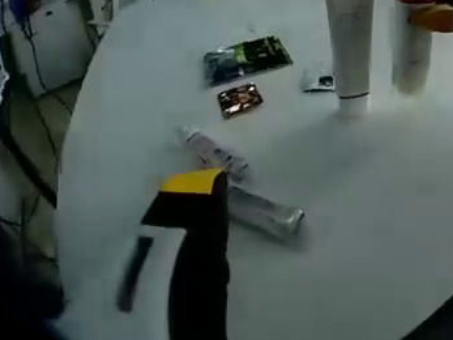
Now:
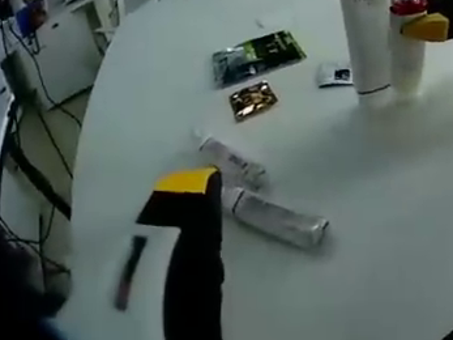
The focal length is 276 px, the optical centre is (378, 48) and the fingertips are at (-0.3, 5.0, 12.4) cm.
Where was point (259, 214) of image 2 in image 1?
[241, 205]
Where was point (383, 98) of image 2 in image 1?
[363, 104]
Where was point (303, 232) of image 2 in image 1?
[280, 222]
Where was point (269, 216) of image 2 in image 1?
[250, 206]
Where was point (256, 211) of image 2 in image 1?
[238, 201]
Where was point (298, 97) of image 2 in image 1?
[283, 99]
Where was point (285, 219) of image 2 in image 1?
[264, 209]
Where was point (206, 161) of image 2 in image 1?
[194, 154]
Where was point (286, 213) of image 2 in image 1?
[266, 204]
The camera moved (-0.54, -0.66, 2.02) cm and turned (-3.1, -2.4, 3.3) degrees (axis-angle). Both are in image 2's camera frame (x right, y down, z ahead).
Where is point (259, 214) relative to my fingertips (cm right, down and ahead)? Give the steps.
In image 1: (241, 205)
Lens distortion: large, but it mostly cancels out here
Corrected for the turn = (241, 205) rotated by (3.1, 2.4, -3.3) degrees = (267, 190)
Shift in y = 190 − 214 = -24 px
Pixels from centre = 190 − 48 = 142 px
Depth = (focal length × move down − pixels from centre × move ahead) ÷ shift = (276 × (-0.66) − 142 × 2.02) ÷ (-24) = (-182.16 − 286.84) ÷ (-24) = -469 ÷ (-24) = 19.5 cm
Right of the camera ≈ -10.5 cm
Down from the camera ≈ 14.7 cm
From the fingertips = (right, down, depth) − fingertips = (-10.5, 14.7, 19.5) − (-0.3, 5.0, 12.4) = (-10.2, 9.7, 7.1) cm
If I closed now, would that point be between the fingertips? no
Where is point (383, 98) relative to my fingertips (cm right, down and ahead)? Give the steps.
In image 1: (363, 104)
Lens distortion: small
Corrected for the turn = (363, 104) rotated by (3.1, 2.4, -3.3) degrees = (377, 89)
Shift in y = 89 − 98 = -9 px, too small to triangulate
Depth by eye ≈ 32.7 cm
Right of the camera = (x − centre x) × depth ÷ focal length = (383 − 378) × 32.7 ÷ 276 = 0.6 cm
Down from the camera = (y − centre y) × depth ÷ focal length = (98 − 48) × 32.7 ÷ 276 = 5.9 cm
From the fingertips = (right, down, depth) − fingertips = (0.6, 5.9, 32.7) − (-0.3, 5.0, 12.4) = (0.9, 0.9, 20.3) cm
If I closed now, would that point be between the fingertips? no
